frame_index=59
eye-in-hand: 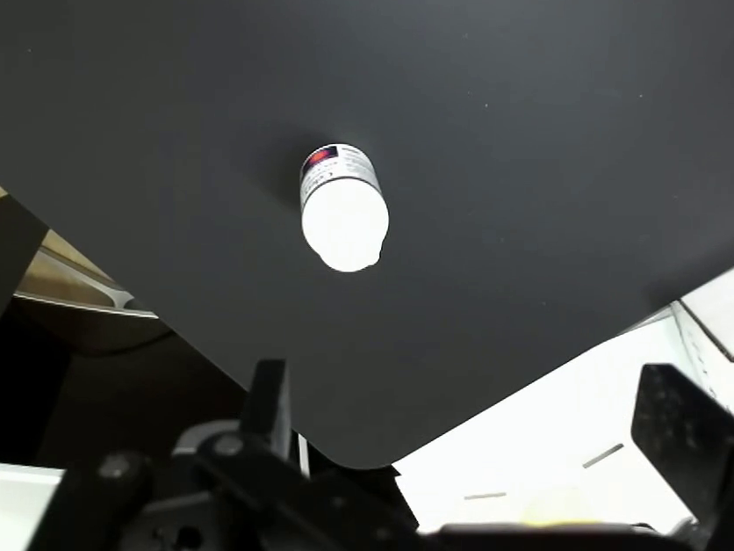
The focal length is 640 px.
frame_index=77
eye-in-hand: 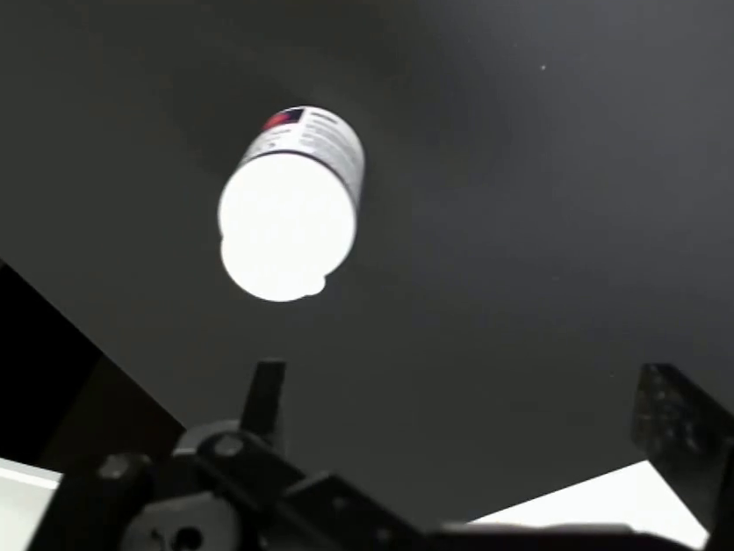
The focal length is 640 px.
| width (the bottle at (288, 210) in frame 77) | 5.6 cm |
